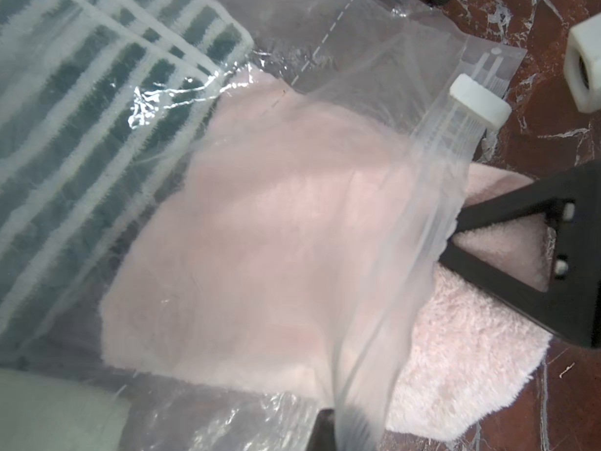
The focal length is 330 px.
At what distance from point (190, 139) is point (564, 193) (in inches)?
7.02

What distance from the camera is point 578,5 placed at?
0.28 m

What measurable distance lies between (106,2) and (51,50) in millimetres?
36

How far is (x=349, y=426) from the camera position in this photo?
0.08 metres

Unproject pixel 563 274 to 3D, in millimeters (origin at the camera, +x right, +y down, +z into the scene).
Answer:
(104, 18, 116)

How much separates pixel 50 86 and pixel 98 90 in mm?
19

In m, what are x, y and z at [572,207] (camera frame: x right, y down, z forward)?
(0.110, -0.007, 0.119)

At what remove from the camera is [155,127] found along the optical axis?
0.18 meters

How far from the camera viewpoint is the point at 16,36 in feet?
0.56

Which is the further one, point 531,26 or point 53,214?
point 531,26

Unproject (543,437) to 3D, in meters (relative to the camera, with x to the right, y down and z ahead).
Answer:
(0.181, 0.147, 0.216)

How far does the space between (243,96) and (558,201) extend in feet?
0.54

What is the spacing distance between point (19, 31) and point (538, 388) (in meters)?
0.37

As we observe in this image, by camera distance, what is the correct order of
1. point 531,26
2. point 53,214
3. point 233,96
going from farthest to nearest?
point 531,26 → point 233,96 → point 53,214

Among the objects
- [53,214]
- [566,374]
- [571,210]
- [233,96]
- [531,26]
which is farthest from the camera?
[531,26]

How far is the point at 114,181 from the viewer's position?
0.17 metres

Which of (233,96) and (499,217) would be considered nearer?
(499,217)

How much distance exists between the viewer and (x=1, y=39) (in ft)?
0.55

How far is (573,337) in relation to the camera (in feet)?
0.34

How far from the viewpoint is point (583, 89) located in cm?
14.4

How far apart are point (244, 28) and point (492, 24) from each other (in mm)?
202

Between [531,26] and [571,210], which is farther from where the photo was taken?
[531,26]

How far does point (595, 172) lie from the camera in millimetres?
114
